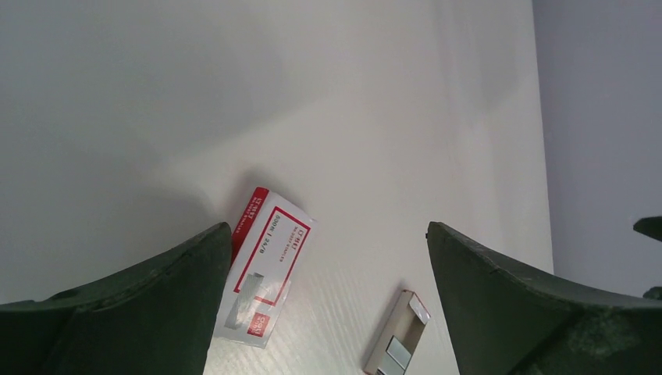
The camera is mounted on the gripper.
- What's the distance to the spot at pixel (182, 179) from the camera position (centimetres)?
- approx. 13.9 centimetres
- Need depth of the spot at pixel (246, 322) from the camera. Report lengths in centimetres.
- approx. 15.5 centimetres
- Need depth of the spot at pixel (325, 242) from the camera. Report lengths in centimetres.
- approx. 19.9 centimetres
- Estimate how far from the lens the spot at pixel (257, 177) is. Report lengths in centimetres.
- approx. 16.5 centimetres
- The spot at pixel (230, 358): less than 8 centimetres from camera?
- no
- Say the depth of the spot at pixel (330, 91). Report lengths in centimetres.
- approx. 19.7 centimetres
